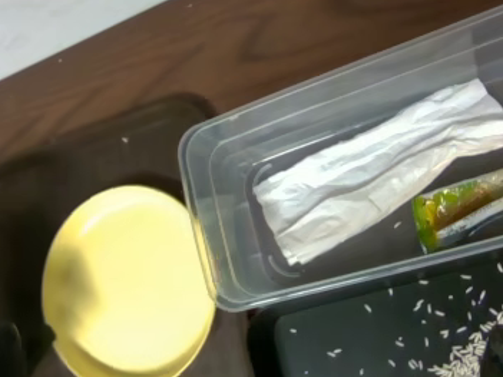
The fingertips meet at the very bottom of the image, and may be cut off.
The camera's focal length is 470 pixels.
Q1. At what distance from the camera does the plate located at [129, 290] appear, in m? Reply in plain English.
A1. I'd estimate 0.440 meters.

Q2. Compared with the jaws, is the plate on the left or the right? Reply in plain English.
A2. Confirmed: left.

